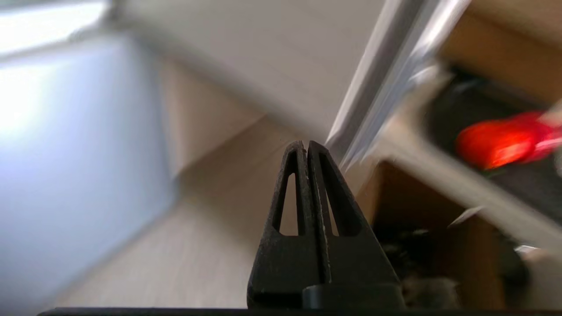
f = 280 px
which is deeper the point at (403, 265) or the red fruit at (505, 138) The point at (403, 265).
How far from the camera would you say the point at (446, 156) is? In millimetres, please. ~459 millimetres.
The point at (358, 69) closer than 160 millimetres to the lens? No.
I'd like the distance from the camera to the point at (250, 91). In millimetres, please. ~520 millimetres.
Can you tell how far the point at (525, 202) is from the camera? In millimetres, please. ~429 millimetres.
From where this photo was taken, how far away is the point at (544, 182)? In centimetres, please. ~46.0 centimetres.
